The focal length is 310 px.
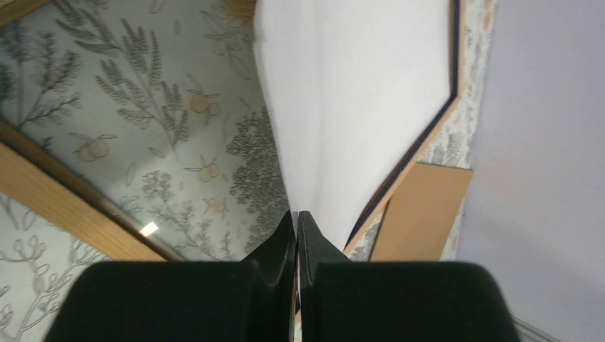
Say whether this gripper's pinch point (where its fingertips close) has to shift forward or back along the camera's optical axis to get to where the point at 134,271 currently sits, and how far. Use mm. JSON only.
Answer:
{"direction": "back", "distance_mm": 116}

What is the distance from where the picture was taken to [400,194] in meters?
0.457

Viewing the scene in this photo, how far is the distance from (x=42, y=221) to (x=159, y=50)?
0.103 metres

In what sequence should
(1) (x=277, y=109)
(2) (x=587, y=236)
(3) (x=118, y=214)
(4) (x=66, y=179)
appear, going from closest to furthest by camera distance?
(4) (x=66, y=179) < (3) (x=118, y=214) < (1) (x=277, y=109) < (2) (x=587, y=236)

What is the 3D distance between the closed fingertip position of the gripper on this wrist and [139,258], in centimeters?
9.6

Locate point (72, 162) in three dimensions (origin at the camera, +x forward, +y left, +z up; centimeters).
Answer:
(14.9, 11.4, 0.6)

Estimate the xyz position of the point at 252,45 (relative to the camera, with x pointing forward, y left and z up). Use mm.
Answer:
(199, 34, 84)

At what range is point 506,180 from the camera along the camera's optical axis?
0.672 metres

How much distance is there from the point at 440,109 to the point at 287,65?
29.8cm

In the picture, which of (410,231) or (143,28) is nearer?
(143,28)

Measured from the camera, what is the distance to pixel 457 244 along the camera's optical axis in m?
0.895

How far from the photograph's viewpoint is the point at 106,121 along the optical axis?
0.505 ft

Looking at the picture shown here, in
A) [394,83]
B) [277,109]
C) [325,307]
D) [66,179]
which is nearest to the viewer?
[325,307]

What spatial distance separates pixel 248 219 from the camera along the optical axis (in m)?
0.248

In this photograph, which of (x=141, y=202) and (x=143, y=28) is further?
(x=141, y=202)

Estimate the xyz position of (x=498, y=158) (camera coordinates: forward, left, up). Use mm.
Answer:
(656, -419, 34)

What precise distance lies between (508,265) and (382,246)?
0.570 meters

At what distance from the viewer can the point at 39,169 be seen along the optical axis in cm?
12.6

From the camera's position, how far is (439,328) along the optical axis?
2.9 cm

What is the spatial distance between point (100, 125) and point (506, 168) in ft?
2.418

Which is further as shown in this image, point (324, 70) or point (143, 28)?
point (324, 70)

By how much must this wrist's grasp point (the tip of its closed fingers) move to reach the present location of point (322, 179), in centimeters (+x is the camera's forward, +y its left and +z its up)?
(14.8, -2.0, 1.3)

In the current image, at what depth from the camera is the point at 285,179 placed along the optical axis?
260 mm

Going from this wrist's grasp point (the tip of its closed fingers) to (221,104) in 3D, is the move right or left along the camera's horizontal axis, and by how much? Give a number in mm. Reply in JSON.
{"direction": "left", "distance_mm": 51}

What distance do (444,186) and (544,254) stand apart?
13.91 inches

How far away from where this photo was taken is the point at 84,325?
0.029m

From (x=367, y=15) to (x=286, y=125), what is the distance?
123 millimetres
